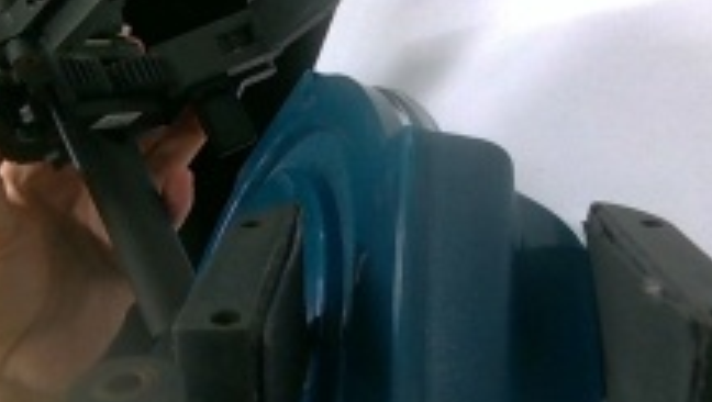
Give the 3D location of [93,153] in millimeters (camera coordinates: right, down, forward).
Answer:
(-91, -17, 255)

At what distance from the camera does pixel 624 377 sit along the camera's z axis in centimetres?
8.3

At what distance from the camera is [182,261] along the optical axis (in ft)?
0.839

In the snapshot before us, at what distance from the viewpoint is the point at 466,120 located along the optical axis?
23.9 cm

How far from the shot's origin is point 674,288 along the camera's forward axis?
0.243 ft

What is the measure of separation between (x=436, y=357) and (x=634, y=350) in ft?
0.080

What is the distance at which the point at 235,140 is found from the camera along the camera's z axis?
0.958 feet

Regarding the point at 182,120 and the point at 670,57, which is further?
the point at 182,120

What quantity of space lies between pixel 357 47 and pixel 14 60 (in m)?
0.206

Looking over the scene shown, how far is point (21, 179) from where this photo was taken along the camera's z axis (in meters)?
0.275

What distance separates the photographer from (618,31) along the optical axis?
0.175 metres

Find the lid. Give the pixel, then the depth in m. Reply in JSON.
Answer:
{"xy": [347, 202], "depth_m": 0.100}

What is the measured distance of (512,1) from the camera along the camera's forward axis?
232 mm

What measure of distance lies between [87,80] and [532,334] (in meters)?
0.210

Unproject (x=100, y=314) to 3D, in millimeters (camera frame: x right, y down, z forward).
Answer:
(-106, 47, 300)

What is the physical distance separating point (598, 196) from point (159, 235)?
155mm

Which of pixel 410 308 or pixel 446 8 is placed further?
pixel 446 8

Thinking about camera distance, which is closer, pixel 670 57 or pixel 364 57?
pixel 670 57
